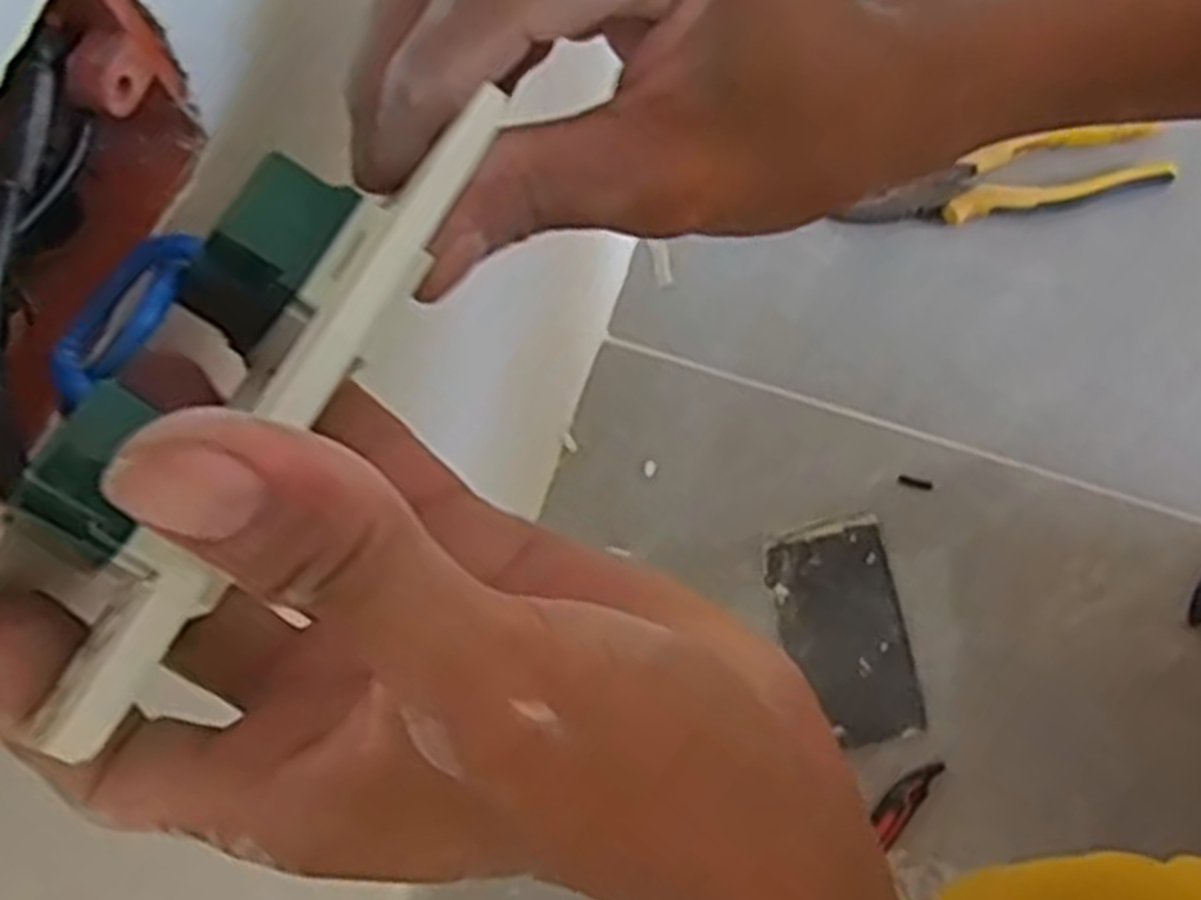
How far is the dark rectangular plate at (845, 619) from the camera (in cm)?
64.4
